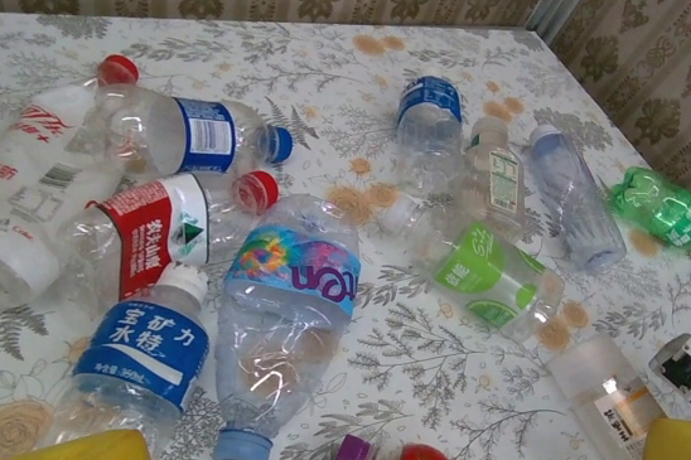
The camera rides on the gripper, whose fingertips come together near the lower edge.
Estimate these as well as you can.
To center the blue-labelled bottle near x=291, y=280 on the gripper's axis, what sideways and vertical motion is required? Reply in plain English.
In the gripper frame, pointing the fingers straight at the blue-labelled bottle near x=291, y=280 calls for a shift of 65 mm to the left and 80 mm down.
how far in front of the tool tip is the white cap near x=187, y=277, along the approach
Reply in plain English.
208 mm.
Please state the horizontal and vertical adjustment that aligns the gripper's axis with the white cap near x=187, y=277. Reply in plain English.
The alignment correction needed for the white cap near x=187, y=277 in the gripper frame is 128 mm to the left and 69 mm down.
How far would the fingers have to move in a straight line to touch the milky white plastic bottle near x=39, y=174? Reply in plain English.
My estimate: 349 mm.
